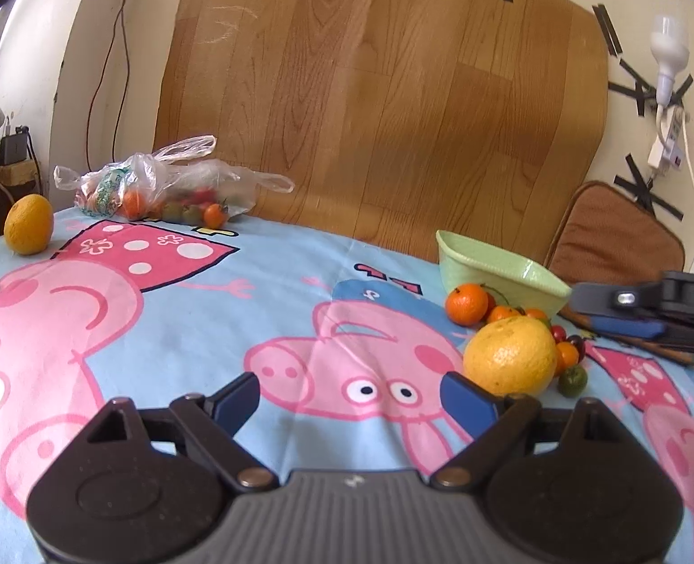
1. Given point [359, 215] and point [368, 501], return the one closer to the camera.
point [368, 501]
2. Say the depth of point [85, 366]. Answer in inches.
5.6 inches
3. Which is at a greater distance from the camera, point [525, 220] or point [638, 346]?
point [525, 220]
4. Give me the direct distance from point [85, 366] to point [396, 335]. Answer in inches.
8.6 inches
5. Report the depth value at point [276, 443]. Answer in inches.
5.6 inches
